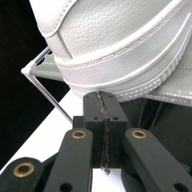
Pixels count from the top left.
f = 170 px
Could you tell me how far apart pixel (25, 97) and the white leather low-top sneaker at (122, 39) really are?
Answer: The real-world distance between pixel (25, 97) and the white leather low-top sneaker at (122, 39) is approximately 1208 millimeters.
If I'm looking through this camera, how far away is the white leather low-top sneaker at (122, 39)?
Answer: The range from the camera to the white leather low-top sneaker at (122, 39) is 91 millimeters.
what's the real distance pixel (156, 177) to pixel (28, 10)
Answer: Measured in 3D, the distance from pixel (156, 177) to pixel (28, 10) is 1219 millimeters.
What's the camera-distance offset of pixel (25, 97) beyond pixel (135, 38)?
Answer: The depth offset of pixel (25, 97) relative to pixel (135, 38) is 1096 millimeters.
If you stretched a string from pixel (135, 38) straight to pixel (66, 145), how long would it be?
Answer: The vector from pixel (135, 38) to pixel (66, 145) has a length of 62 millimeters.
Check: pixel (28, 10) nearer than 1900 millimeters to camera? (Y/N)
Answer: Y
Depth of pixel (130, 144) from the viewer?
Answer: The depth of pixel (130, 144) is 66 millimeters.
